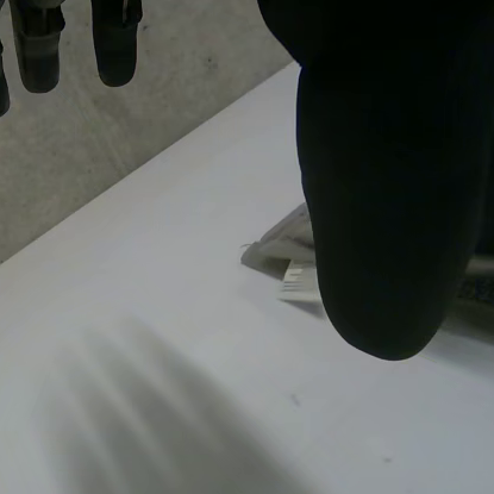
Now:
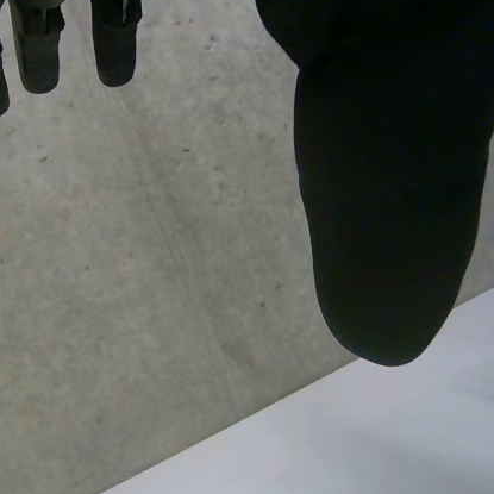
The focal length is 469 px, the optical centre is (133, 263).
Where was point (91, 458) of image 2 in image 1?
out of view
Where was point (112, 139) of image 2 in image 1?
out of view
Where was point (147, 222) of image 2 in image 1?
out of view
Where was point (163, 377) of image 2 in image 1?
[34, 142]
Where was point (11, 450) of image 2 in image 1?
out of view
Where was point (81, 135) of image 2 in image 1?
out of view
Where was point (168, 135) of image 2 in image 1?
out of view
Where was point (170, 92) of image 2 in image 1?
out of view
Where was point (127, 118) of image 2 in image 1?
out of view
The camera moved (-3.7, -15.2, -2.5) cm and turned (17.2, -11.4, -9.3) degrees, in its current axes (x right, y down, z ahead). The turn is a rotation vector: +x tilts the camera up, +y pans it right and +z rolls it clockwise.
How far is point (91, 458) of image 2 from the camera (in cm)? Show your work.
Same point in image 1: out of view, so can't triangulate
Estimated depth ~ 69.6 cm
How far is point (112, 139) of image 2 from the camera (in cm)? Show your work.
Same point in image 1: out of view, so can't triangulate
Estimated depth ~ 69.9 cm
